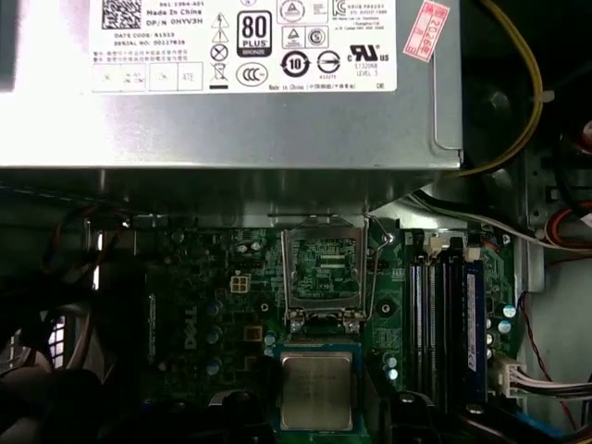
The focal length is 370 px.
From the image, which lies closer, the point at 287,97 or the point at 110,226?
the point at 287,97

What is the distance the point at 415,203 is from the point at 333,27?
0.165 meters

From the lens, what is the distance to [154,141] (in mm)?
91

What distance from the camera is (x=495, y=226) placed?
0.730ft

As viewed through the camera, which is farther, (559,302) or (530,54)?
(559,302)

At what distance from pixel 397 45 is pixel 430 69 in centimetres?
1.0

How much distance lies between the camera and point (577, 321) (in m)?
0.236

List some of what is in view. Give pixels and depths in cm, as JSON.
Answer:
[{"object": "silver power box", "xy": [232, 121], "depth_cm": 9.0}]

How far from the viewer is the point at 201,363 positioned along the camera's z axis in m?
0.228

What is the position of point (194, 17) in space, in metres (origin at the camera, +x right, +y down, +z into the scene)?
(-0.025, -0.053, 0.091)

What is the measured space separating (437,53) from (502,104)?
0.188 metres

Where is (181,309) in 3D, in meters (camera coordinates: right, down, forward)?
(-0.071, 0.052, 0.230)

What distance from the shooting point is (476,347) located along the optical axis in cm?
19.8

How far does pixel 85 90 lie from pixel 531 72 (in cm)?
17.7

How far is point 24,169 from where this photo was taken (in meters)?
0.093

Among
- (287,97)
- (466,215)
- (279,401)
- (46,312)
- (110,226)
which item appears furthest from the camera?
(466,215)

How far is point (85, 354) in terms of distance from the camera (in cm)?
15.2

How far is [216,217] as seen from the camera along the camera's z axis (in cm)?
23.7
